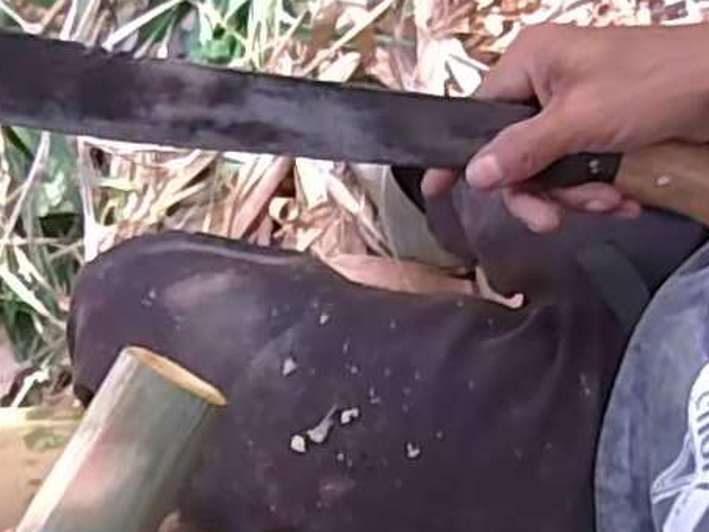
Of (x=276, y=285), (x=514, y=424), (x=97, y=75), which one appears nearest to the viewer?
(x=97, y=75)

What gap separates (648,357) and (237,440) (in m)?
0.209

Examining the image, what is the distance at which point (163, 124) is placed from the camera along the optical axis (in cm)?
41.9

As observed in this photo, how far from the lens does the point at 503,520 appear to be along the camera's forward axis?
434 millimetres

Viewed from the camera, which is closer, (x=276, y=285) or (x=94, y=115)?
(x=94, y=115)

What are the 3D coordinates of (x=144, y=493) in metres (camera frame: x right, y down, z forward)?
(-0.084, 0.091, 0.362)

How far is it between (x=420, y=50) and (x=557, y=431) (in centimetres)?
86.4

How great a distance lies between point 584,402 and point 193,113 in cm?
23.9

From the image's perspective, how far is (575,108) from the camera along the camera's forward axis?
1.275 ft

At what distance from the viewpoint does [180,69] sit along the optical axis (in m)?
0.405

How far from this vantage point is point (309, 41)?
4.210 ft

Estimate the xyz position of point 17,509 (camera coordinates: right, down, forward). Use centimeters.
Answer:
(-18.6, 13.5, 50.2)

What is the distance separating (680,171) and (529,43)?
0.091 metres

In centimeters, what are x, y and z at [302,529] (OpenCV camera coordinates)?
(-2.7, 13.6, 46.7)

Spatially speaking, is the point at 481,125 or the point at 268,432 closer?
the point at 481,125

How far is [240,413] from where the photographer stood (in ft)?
1.551

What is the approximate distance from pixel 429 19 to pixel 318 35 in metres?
0.158

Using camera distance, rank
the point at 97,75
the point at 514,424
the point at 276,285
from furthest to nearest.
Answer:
the point at 276,285, the point at 514,424, the point at 97,75

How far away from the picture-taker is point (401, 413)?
1.488 feet

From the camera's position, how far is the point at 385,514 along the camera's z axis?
443mm

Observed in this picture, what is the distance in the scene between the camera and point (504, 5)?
1185 millimetres

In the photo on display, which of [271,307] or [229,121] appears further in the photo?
[271,307]

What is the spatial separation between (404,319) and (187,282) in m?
0.120
